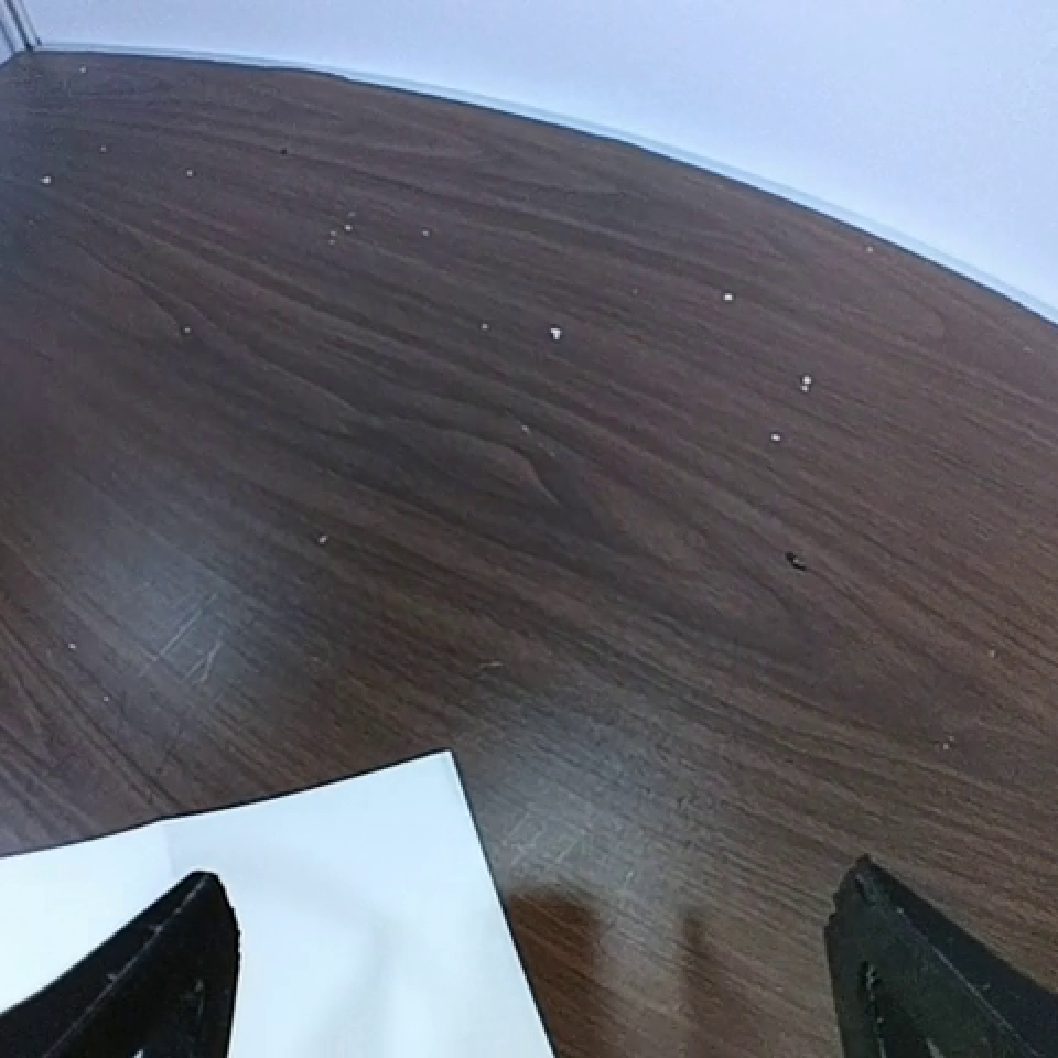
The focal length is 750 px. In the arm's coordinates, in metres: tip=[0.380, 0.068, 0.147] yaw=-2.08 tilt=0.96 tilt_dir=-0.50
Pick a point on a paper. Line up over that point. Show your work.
Paper: pixel (375, 937)
Going straight down, the gripper lands at: (542, 929)
Gap right in the picture ≈ -0.053 m
Gap up in the picture ≈ -0.004 m
Picture right, in the arm's axes = (cos(yaw), sin(yaw)) = (cos(-2.08), sin(-2.08)) = (-0.487, -0.873)
Picture up, in the arm's axes = (-sin(yaw), cos(yaw)) = (0.873, -0.487)
Move = gap right * picture right + gap up * picture up = -0.053 * (-0.487, -0.873) + (-0.004) * (0.873, -0.487) = (0.022, 0.048) m
Target = tip + move = (0.380, 0.068) + (0.022, 0.048) = (0.402, 0.116) m
Distance to move = sqrt(0.022^2 + 0.048^2) = 0.053 m
Lined up already (within 0.02 m)? 0.053 >= 0.02, so no
